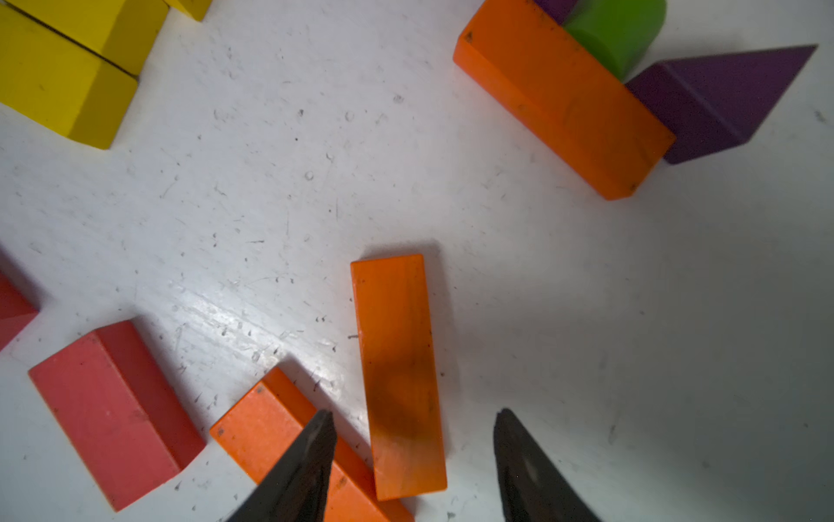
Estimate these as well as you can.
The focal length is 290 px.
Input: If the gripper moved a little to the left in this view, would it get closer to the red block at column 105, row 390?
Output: yes
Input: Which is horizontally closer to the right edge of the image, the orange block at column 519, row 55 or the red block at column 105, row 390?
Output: the orange block
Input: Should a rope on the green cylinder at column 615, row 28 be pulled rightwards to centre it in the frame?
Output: no
